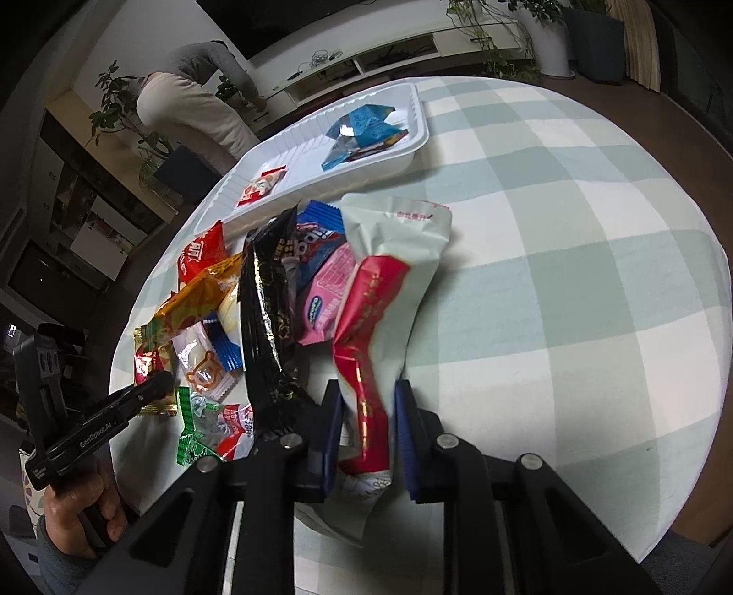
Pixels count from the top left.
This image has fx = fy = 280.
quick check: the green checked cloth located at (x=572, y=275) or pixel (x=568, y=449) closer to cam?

Pixel (x=568, y=449).

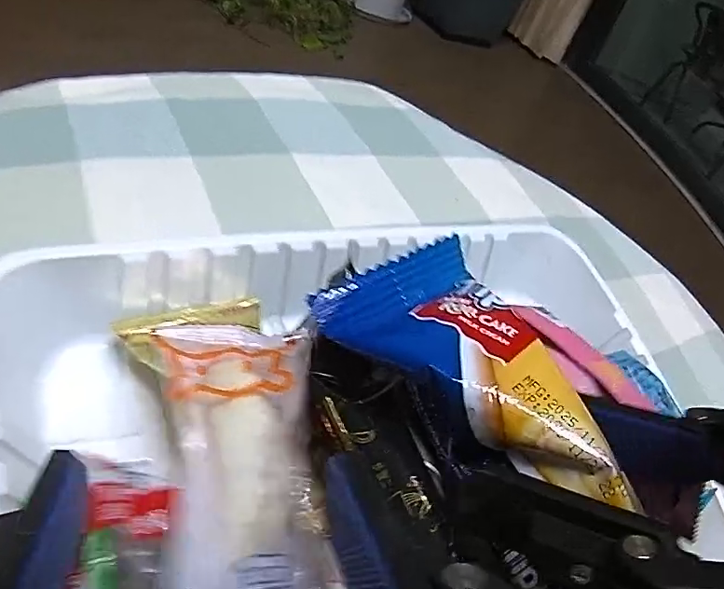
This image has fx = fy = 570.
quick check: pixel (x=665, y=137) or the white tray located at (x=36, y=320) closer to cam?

The white tray located at (x=36, y=320).

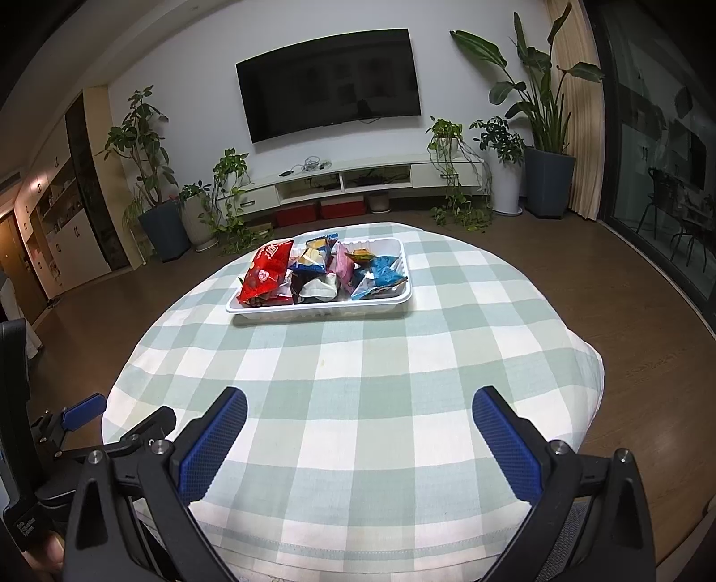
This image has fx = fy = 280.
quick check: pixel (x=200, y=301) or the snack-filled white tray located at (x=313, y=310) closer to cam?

The snack-filled white tray located at (x=313, y=310).

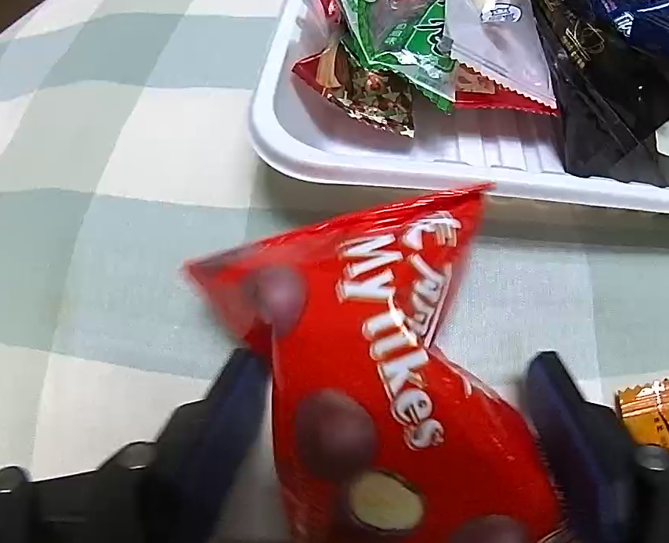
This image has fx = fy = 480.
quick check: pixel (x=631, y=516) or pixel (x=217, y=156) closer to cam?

Pixel (x=631, y=516).

